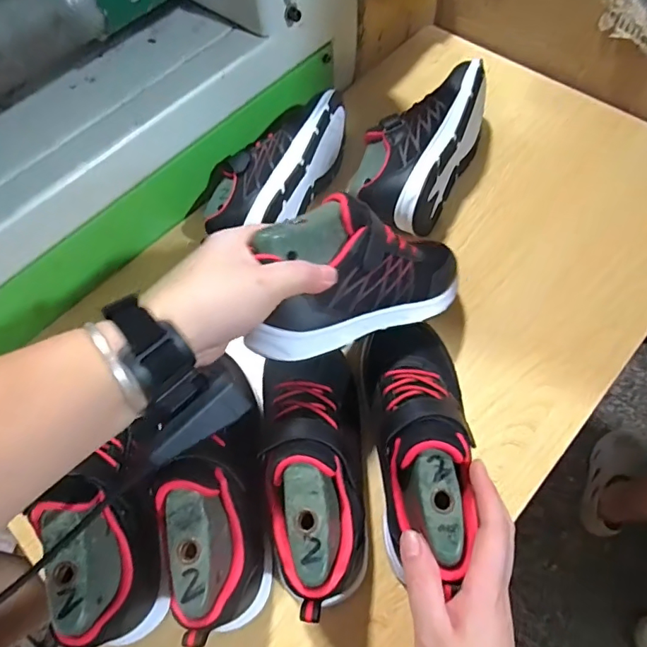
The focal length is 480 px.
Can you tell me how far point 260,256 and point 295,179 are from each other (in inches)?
8.12

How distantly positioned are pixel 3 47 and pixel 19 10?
0.116 ft

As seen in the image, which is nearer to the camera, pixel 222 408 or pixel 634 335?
pixel 222 408

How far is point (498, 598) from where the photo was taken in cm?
29.9

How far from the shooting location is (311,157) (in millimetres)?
517

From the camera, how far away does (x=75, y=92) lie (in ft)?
1.645

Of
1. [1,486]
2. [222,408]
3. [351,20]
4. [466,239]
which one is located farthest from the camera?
[351,20]

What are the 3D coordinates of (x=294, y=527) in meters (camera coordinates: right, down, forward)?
(-0.020, 0.138, 0.320)

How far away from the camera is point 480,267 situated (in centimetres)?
51.1

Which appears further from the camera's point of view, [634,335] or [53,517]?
[634,335]

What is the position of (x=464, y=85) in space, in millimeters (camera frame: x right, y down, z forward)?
(154, -261, 520)

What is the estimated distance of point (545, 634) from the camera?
3.259 feet

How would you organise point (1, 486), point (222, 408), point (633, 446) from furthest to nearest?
point (633, 446) → point (222, 408) → point (1, 486)

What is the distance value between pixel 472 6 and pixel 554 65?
140mm

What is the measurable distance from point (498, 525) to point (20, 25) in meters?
0.514

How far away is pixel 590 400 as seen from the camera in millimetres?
442

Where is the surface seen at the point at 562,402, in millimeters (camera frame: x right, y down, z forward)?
(225, 74, 447)

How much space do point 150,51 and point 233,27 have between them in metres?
0.095

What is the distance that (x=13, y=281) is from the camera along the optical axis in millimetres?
453

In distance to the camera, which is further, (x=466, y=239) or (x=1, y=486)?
(x=466, y=239)

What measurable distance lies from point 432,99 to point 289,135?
168 millimetres

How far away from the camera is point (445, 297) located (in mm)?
423

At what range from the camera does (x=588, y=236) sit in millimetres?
529
